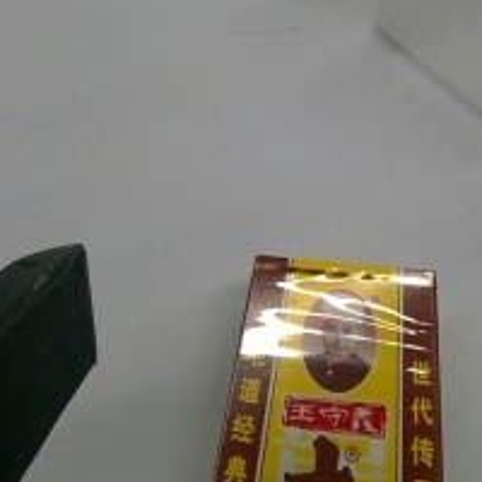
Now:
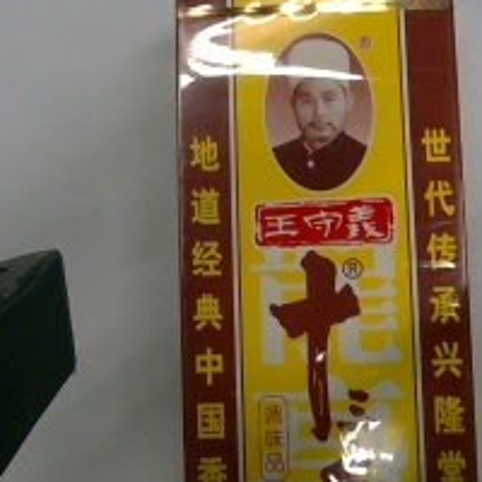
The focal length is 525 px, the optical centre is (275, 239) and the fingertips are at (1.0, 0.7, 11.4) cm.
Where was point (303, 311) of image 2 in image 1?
[310, 481]
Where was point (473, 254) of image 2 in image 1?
[448, 465]
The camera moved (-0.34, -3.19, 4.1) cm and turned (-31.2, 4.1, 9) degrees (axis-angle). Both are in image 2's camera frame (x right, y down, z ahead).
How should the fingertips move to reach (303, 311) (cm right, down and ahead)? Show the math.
Same point in image 1: (310, 481)
Lens distortion: small
Corrected for the turn = (310, 481) rotated by (31.2, -4.1, -9) degrees = (283, 176)
Parallax in y = 176 − 311 = -135 px
Pixels from centre = 176 − 239 = -63 px
Depth = (focal length × move down − pixels from centre × move ahead) / parallax = (525 × (-3.19) − (-63) × 4.1) / (-135) = (-1674.75 − (-258.3)) / (-135) = -1416.45 / (-135) = 10.5 cm
Right of the camera = (x − centre x) × depth / focal length = (303 − 275) × 10.5 / 525 = 0.6 cm
Down from the camera = (y − centre y) × depth / focal length = (311 − 239) × 10.5 / 525 = 1.4 cm
Offset = (right, down, depth) − fingertips = (0.6, 1.4, 10.5) − (1.0, 0.7, 11.4) = (-0.4, 0.7, -0.9) cm
Would the fingertips close on that exact spot? yes
